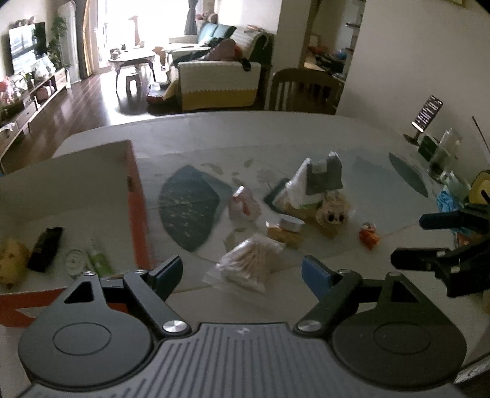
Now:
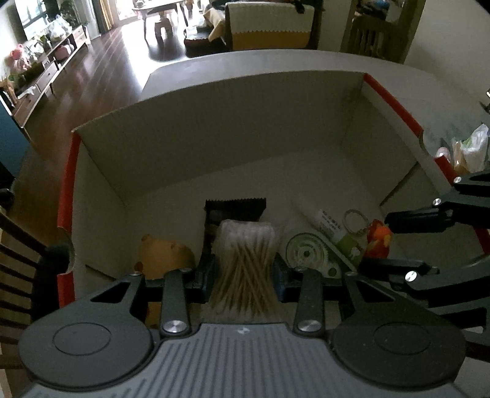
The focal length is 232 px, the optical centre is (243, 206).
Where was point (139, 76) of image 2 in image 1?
hidden
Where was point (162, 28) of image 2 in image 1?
[133, 81]
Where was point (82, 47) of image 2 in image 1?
[62, 90]
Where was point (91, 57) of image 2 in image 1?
[69, 101]
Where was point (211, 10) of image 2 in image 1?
[172, 68]
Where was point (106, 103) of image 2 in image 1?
hidden
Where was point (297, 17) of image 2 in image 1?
[244, 75]
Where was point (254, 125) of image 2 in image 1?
[68, 184]
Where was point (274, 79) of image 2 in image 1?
[67, 156]
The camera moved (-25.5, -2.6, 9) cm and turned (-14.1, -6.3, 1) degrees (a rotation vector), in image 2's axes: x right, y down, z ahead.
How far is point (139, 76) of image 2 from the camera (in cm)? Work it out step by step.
Match in image 1: hidden, so can't triangulate
Depth by eye ≈ 168.7 cm
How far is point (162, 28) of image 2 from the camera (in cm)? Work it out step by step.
Match in image 1: (133, 81)
Lens distortion: too large to triangulate
Depth by eye ≈ 225.7 cm
